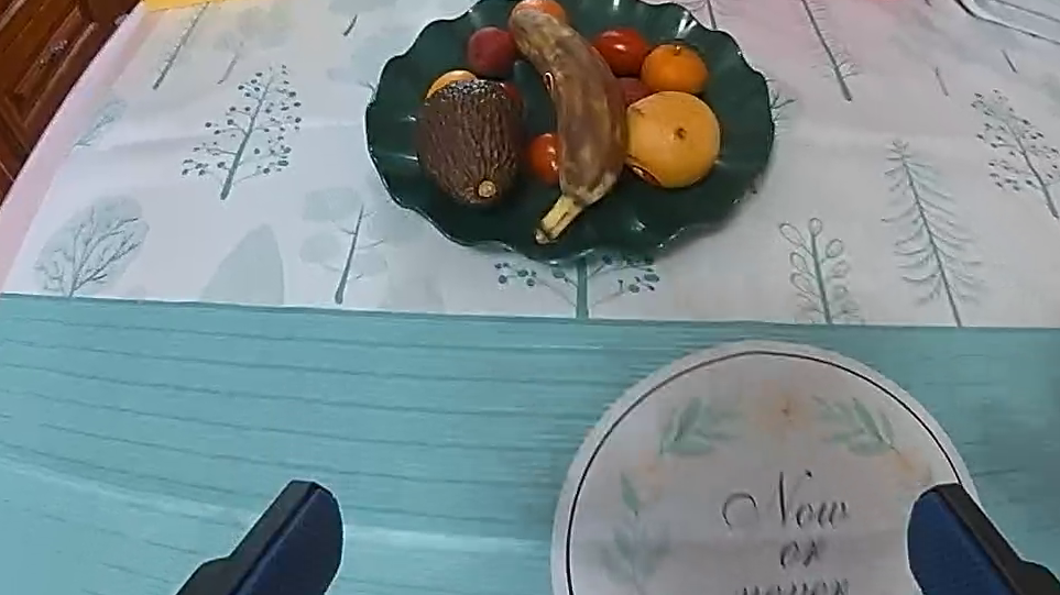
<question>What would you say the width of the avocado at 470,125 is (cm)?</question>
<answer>About 5.5 centimeters across.</answer>
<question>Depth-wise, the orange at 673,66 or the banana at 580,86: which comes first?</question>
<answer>That would be the banana.</answer>
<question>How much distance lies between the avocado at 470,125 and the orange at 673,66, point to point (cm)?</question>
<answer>That's roughly 14.0 centimeters.</answer>
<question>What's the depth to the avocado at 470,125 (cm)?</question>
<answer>Looks like 32.6 centimeters.</answer>
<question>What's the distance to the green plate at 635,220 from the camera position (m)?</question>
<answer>0.360 meters from the camera.</answer>
